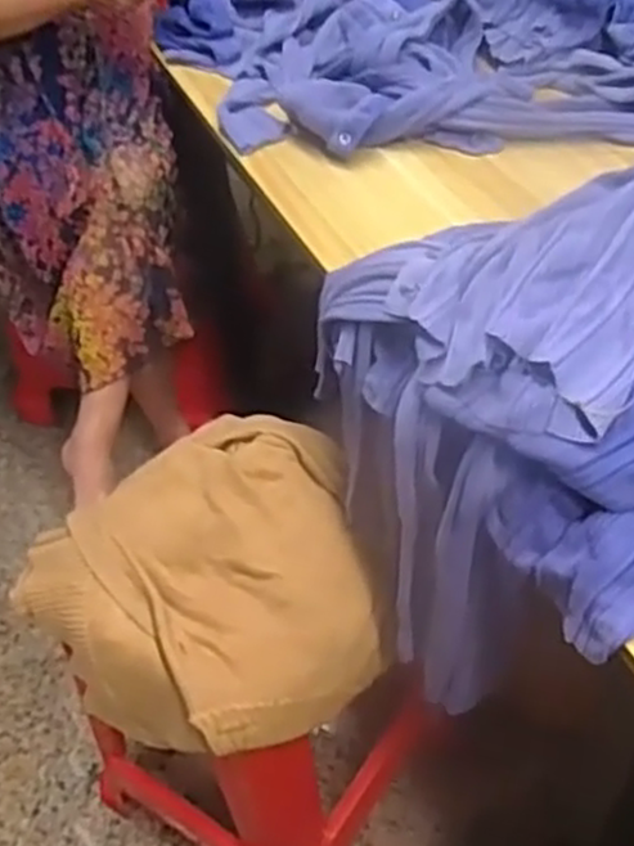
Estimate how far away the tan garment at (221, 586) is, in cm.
92.6
